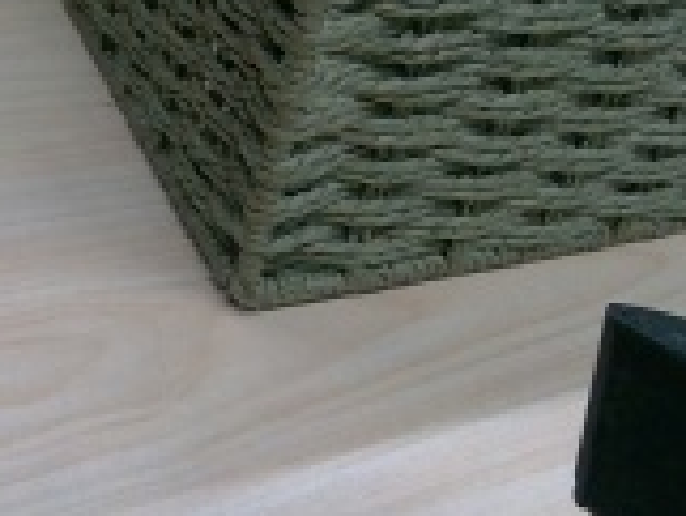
1. What's the camera's distance to the basket near column 517, row 40?
0.22 metres.
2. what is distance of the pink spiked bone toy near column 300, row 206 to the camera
I don't see any pink spiked bone toy in this image.
3. Looking at this photo, what's the depth of the spot at column 236, row 317?
0.23 metres.
